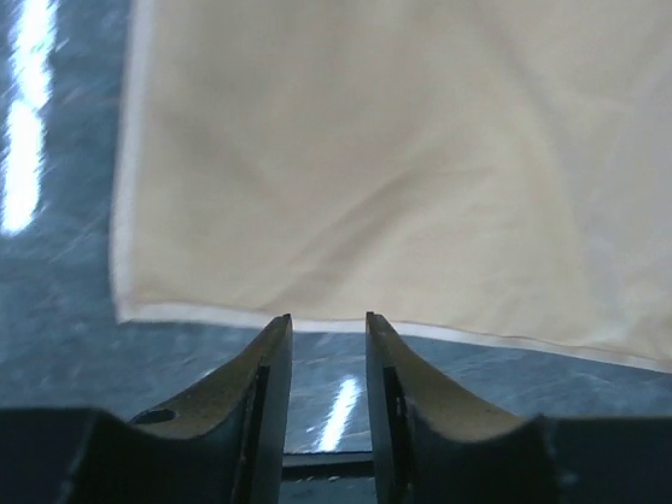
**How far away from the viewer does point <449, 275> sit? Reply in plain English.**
Maybe 26.1 centimeters.

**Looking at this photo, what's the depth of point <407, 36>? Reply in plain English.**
Point <407, 36> sits about 19.7 centimeters away.

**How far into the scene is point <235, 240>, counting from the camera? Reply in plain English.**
Around 21.0 centimeters.

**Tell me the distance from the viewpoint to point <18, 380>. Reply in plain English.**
Maybe 20.5 centimeters.

